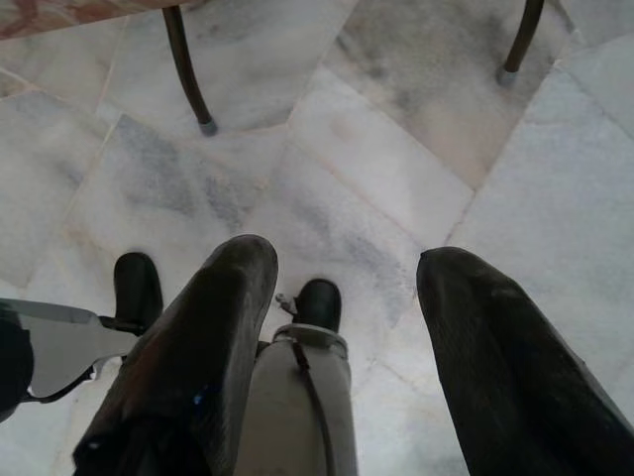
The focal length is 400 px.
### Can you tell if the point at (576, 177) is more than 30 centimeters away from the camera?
yes

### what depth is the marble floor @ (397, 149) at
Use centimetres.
The z-distance from the camera to the marble floor @ (397, 149) is 63 centimeters.

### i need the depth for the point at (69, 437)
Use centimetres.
The scene depth at the point at (69, 437) is 65 centimeters.

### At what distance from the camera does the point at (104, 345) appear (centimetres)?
The point at (104, 345) sits 46 centimeters from the camera.

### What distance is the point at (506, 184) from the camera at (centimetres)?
The distance from the camera to the point at (506, 184) comes out to 62 centimeters.

